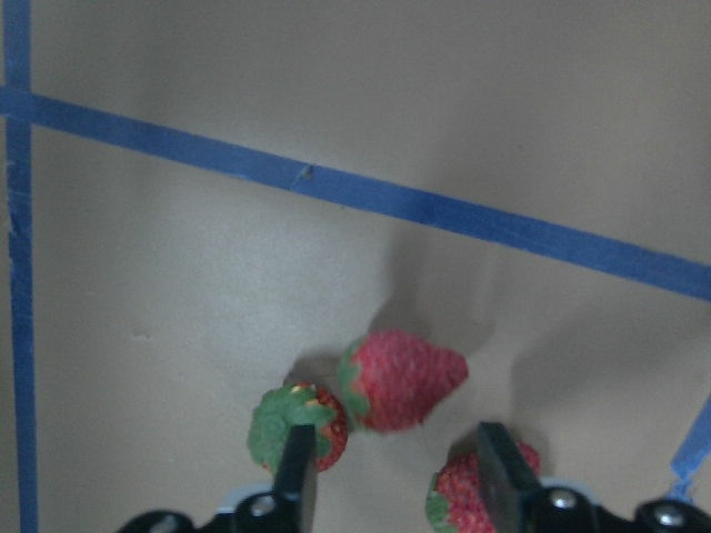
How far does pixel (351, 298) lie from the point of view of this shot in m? Roughly 0.166m from the viewpoint.
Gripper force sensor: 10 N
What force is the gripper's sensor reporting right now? The gripper force sensor reads 10 N.
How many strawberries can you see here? There are three strawberries in view.
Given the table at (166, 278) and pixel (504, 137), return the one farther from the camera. The table at (166, 278) is farther.
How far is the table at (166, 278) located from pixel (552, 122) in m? Approximately 0.131m.
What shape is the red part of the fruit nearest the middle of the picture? Roughly a cone with a blunt tip
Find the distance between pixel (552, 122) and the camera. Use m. Roughly 0.138m from the viewpoint.
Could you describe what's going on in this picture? A gripper's two dark fingers reach in from the bottom edge over a plain greyish-brown surface. Red strawberries with green tops sit near the fingers, and strips of blue tape run across the surface.
